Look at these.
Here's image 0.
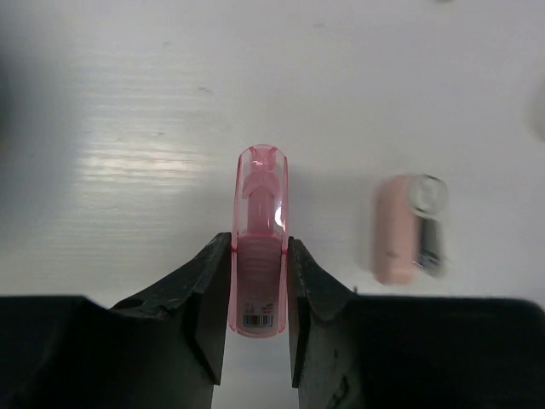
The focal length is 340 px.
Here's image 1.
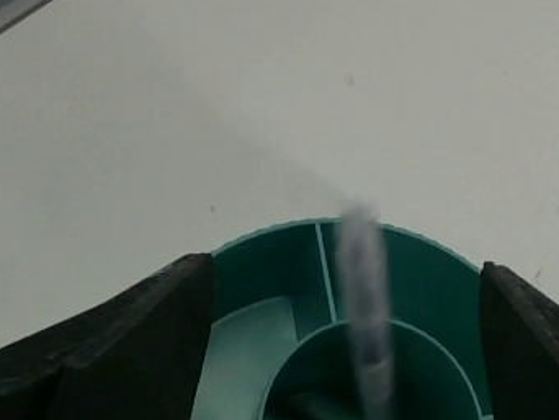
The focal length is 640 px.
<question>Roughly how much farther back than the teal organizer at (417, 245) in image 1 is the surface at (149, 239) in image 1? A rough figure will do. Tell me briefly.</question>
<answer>About 9 centimeters.</answer>
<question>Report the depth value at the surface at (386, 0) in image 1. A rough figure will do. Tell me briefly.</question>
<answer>The depth is 41 centimeters.</answer>
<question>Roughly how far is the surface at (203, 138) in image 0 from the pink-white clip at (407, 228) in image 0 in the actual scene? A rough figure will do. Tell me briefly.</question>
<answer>Around 12 centimeters.</answer>
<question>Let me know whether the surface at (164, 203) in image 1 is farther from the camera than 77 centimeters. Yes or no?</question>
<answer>no</answer>
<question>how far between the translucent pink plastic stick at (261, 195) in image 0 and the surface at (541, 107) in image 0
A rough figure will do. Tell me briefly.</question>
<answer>About 21 centimeters.</answer>
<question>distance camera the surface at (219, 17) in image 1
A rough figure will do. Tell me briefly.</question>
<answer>Approximately 38 centimeters.</answer>
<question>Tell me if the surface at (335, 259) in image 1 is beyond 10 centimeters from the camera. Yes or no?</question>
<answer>yes</answer>
